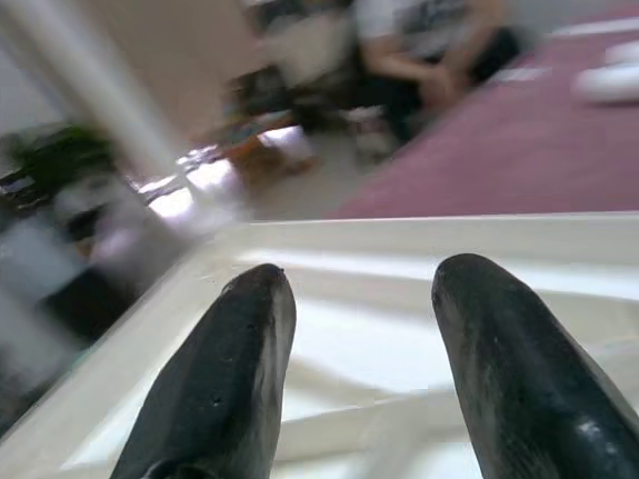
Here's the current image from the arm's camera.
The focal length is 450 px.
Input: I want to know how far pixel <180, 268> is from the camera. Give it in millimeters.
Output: 419 mm
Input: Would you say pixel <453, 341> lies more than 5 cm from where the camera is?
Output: yes
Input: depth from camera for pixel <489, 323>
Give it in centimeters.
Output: 7.1 cm
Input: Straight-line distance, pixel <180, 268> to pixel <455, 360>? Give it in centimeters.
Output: 36.7 cm
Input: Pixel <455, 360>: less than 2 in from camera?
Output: no
